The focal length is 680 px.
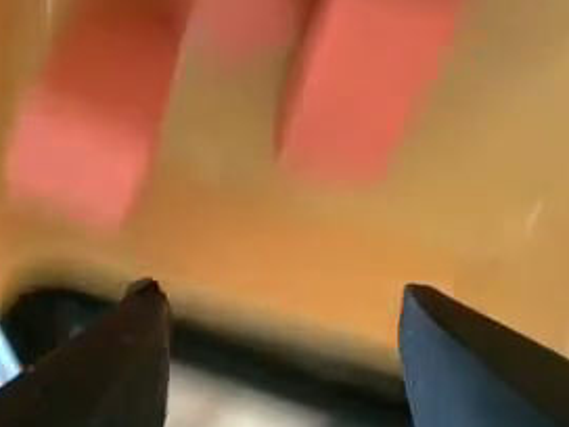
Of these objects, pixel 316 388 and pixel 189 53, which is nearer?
pixel 189 53

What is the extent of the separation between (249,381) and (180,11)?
8.13 inches

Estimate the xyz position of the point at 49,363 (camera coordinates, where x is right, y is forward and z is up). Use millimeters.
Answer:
(-27, 75, -17)

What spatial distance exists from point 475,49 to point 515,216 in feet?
0.276

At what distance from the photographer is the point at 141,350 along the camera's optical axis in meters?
0.081

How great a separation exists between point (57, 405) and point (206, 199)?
198 mm

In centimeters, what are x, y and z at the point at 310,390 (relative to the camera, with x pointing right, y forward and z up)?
(1.2, 35.2, -9.0)

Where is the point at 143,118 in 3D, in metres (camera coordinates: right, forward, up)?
(-0.039, 0.185, 0.026)

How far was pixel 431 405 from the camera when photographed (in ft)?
0.312

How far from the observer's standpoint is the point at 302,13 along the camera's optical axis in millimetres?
200

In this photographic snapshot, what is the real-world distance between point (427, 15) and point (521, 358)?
12.3cm

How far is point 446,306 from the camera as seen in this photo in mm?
99

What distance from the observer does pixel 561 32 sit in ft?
0.708

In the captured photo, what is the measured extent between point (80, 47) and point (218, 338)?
0.177 metres

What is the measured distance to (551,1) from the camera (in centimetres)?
20.8

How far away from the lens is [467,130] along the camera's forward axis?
0.792ft

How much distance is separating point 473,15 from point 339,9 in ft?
0.177

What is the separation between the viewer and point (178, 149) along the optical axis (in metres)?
0.244

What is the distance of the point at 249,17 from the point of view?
0.200m

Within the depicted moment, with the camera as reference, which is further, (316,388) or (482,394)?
(316,388)

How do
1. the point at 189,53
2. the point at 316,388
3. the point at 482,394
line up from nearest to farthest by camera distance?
the point at 482,394, the point at 189,53, the point at 316,388

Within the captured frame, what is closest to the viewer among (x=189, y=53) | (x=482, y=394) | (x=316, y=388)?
(x=482, y=394)
